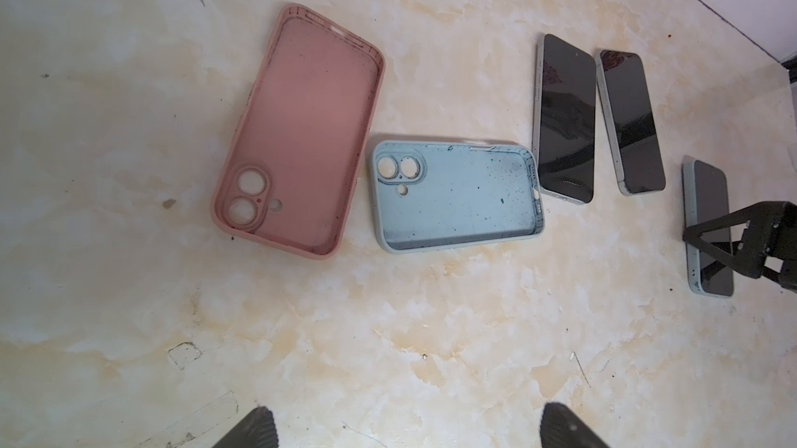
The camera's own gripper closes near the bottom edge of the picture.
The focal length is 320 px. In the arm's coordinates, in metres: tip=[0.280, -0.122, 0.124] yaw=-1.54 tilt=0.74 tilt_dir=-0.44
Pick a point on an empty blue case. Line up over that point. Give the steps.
Empty blue case: pixel (458, 201)
Spot straight below the gripper: (333, 366)
Error right in the image: about 0.092 m
Error up in the image: about 0.109 m
Image right, in the arm's axes = (cos(yaw), sin(yaw)) = (cos(-1.54), sin(-1.54)) = (0.031, -1.000)
Image up, in the arm's axes = (-sin(yaw), cos(yaw)) = (1.000, 0.031)
Move = error right * image right + error up * image up = 0.092 * (0.031, -1.000) + 0.109 * (1.000, 0.031) = (0.112, -0.089) m
Target = tip + move = (0.280, -0.122) + (0.112, -0.089) = (0.392, -0.211) m
Length of the move = sqrt(0.112^2 + (-0.089)^2) = 0.143 m
Lined up already (within 0.02 m)? 0.143 >= 0.02, so no
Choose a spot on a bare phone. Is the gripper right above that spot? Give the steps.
Bare phone: pixel (564, 117)
Spot straight below the gripper: (333, 366)
Error right in the image: about 0.205 m
Error up in the image: about 0.196 m
Image right, in the arm's axes = (cos(yaw), sin(yaw)) = (cos(-1.54), sin(-1.54)) = (0.031, -1.000)
Image up, in the arm's axes = (-sin(yaw), cos(yaw)) = (1.000, 0.031)
Move = error right * image right + error up * image up = 0.205 * (0.031, -1.000) + 0.196 * (1.000, 0.031) = (0.202, -0.199) m
Target = tip + move = (0.280, -0.122) + (0.202, -0.199) = (0.482, -0.321) m
Length of the move = sqrt(0.202^2 + (-0.199)^2) = 0.284 m
Lined up (within 0.02 m)? 0.284 >= 0.02, so no
